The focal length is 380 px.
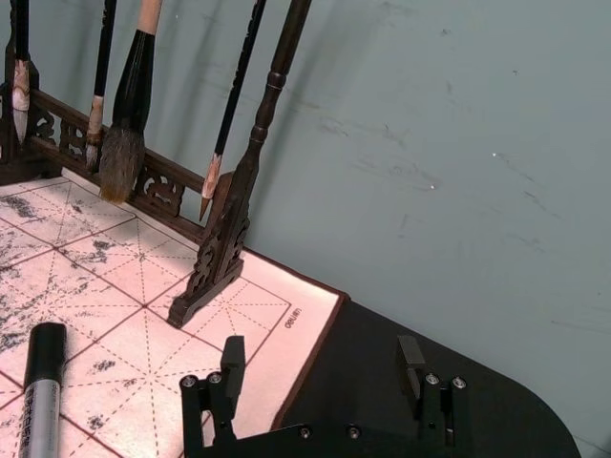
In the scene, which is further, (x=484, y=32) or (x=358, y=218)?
(x=358, y=218)

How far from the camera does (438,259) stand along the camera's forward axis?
1.288ft

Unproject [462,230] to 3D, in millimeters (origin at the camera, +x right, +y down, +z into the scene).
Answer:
(160, 1, 377)

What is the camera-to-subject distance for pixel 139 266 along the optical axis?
35.1cm

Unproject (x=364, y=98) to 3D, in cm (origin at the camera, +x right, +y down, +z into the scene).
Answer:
(5.9, -12.7, 36.5)

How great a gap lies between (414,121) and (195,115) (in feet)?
0.777

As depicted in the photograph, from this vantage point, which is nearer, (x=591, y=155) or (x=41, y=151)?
(x=591, y=155)

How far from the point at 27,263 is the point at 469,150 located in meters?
0.399

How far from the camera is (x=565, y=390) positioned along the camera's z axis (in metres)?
0.399

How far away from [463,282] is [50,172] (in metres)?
0.470

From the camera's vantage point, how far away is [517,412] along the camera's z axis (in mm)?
340

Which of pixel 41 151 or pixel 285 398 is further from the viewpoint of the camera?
pixel 41 151

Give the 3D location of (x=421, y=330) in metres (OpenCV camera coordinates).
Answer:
(0.133, 0.114, 0.422)

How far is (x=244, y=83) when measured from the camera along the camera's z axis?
39.2 cm

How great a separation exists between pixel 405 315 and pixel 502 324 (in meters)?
0.100

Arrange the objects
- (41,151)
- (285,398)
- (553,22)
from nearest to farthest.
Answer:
(285,398)
(553,22)
(41,151)

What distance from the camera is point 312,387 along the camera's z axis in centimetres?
29.6

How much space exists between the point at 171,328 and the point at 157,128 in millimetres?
248

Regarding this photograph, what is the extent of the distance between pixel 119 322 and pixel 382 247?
0.261 meters

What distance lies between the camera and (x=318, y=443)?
10.2 centimetres

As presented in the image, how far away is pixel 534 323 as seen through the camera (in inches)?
15.19

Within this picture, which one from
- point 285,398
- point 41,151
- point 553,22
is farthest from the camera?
point 41,151

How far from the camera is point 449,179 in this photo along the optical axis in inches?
14.39
